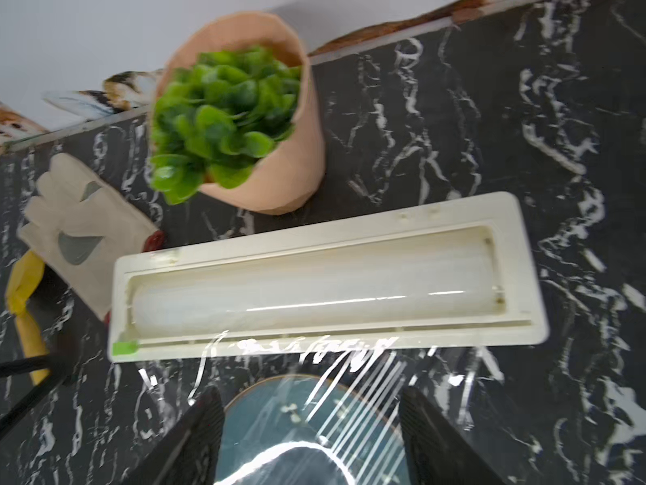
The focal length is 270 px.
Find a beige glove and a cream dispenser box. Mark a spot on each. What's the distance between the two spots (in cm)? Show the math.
Beige glove: at (79, 226), depth ≈ 39.0 cm
Cream dispenser box: at (326, 285), depth ≈ 22.3 cm
Gap across the image ≈ 35.1 cm
Depth gap = 39.0 - 22.3 = 16.7 cm
Distance = √(gap across the image² + depth gap²) = √(35.1² + 16.7²) = 38.9 cm
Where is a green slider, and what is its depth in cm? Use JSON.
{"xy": [124, 348], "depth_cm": 27.0}
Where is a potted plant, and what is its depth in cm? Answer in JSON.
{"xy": [250, 125], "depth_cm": 17.9}
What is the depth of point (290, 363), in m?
0.283
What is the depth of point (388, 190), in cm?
29.1
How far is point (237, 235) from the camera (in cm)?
33.0
